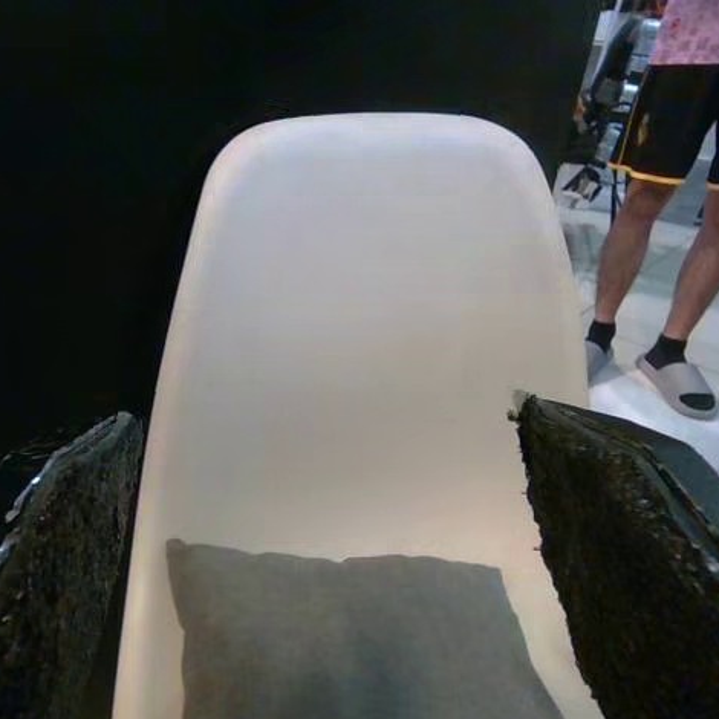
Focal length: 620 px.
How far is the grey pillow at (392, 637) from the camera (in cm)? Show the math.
True size ≈ 25.4 cm
Edges: (185, 637), (522, 637)
Apparent size = 522 - 185 = 337 px
Depth = focal length * true size / apparent size = 620 * 25.4 / 337 = 46.7 cm
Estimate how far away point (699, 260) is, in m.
1.449
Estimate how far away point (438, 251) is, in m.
0.469
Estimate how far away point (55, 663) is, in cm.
7.3
